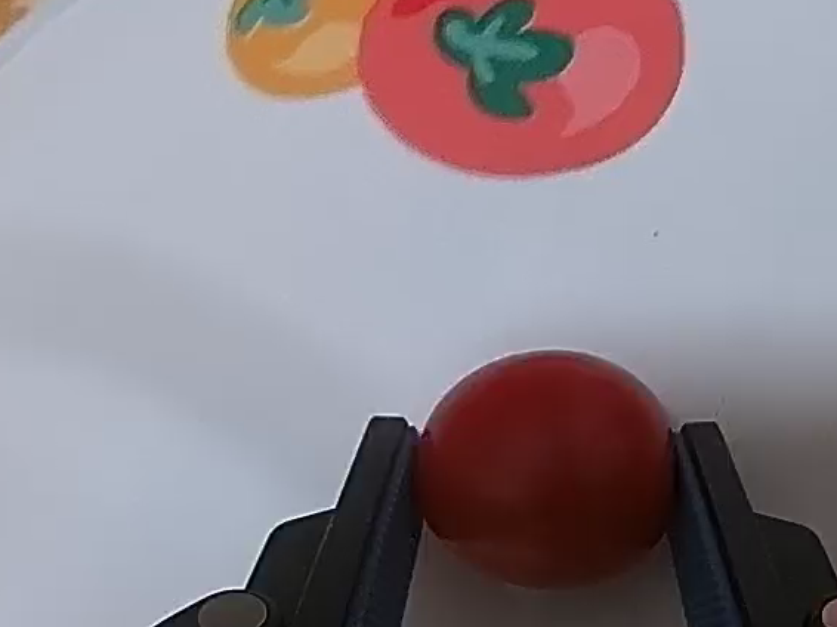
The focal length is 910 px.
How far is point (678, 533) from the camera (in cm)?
10.9
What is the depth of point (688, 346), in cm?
13.7
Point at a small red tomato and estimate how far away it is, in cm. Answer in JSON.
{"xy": [547, 468], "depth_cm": 10.4}
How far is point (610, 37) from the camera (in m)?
0.17
